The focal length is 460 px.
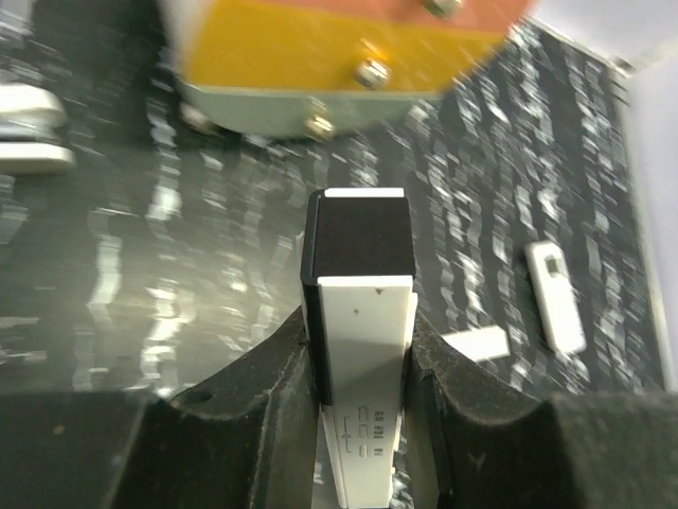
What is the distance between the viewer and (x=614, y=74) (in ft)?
2.582

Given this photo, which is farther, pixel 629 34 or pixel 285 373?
pixel 629 34

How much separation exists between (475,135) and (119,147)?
39.7 cm

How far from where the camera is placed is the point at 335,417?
12.8 centimetres

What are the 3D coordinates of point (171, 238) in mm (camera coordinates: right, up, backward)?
(-126, 12, -354)

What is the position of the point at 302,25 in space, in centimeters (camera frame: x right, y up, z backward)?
(-2.0, 12.5, -25.3)

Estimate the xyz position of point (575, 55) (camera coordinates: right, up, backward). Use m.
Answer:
(0.391, 0.328, -0.728)

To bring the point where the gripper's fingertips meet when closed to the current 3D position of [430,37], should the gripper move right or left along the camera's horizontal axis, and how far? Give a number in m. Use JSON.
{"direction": "right", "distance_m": 0.053}

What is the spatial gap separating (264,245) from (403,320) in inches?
11.93

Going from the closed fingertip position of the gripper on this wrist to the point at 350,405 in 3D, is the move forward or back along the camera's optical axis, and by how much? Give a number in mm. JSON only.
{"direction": "back", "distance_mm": 26}

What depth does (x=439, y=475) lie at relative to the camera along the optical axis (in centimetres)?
7.7

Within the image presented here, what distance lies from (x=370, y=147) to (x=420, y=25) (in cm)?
19.3

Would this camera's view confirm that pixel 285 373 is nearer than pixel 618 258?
Yes

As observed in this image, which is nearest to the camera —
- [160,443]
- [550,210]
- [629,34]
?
[160,443]

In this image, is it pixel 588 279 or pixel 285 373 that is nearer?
pixel 285 373

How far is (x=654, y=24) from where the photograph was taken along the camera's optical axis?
708 mm

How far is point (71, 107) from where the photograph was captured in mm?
340

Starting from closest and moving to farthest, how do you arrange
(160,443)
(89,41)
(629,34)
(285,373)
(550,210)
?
(160,443), (285,373), (89,41), (550,210), (629,34)

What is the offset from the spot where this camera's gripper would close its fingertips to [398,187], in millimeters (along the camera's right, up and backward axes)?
(56, 90, -329)

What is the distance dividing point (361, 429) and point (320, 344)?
43 millimetres

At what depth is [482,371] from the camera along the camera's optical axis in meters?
0.089

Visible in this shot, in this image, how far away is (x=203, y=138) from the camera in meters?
0.384

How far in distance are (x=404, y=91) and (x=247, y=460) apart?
1.139 ft

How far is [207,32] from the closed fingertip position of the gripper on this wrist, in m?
0.183

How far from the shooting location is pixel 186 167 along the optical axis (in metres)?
0.372

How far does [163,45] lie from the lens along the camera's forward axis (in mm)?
384

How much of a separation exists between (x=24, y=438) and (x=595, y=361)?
67.5 centimetres
